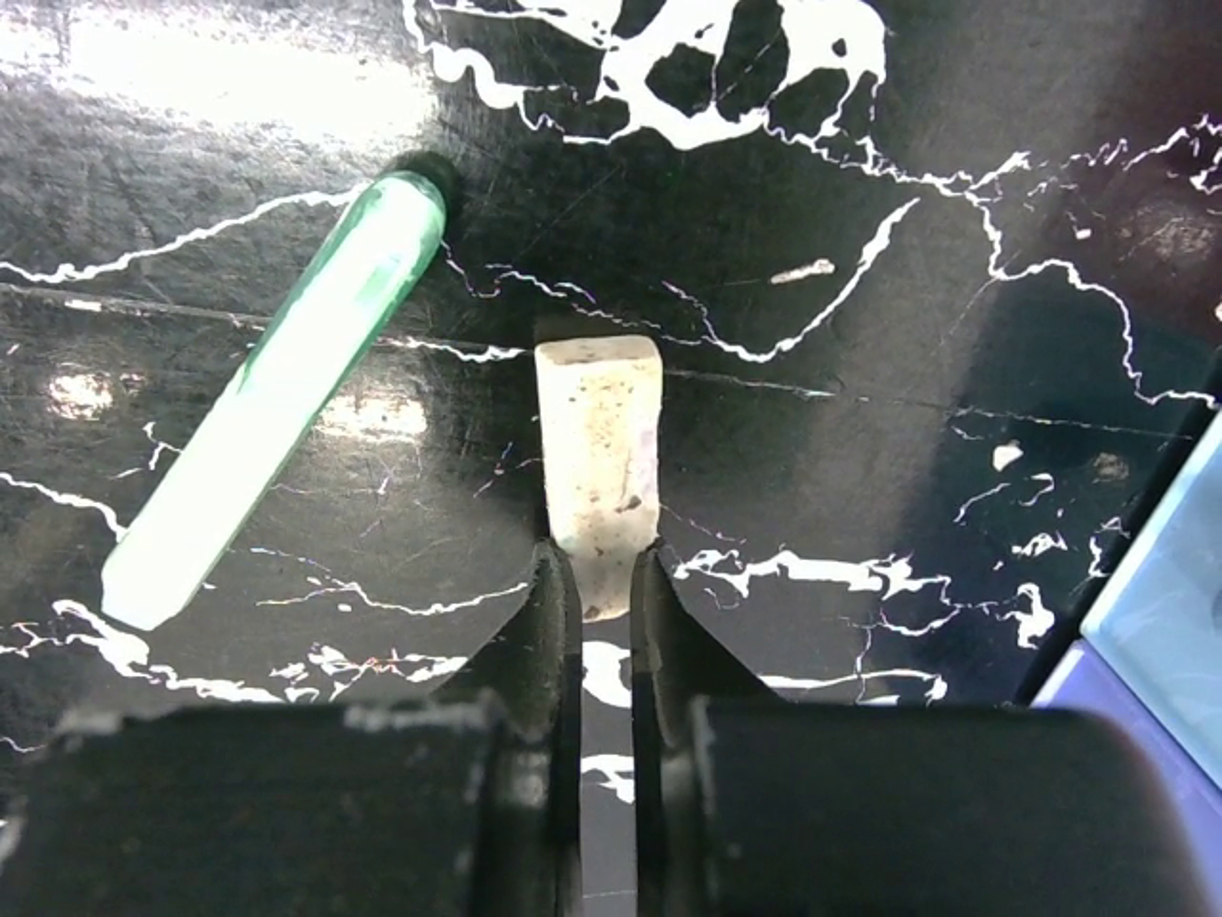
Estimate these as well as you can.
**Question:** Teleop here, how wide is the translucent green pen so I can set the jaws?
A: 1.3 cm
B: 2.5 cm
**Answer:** A

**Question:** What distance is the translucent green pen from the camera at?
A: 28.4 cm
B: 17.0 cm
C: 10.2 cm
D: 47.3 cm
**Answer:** C

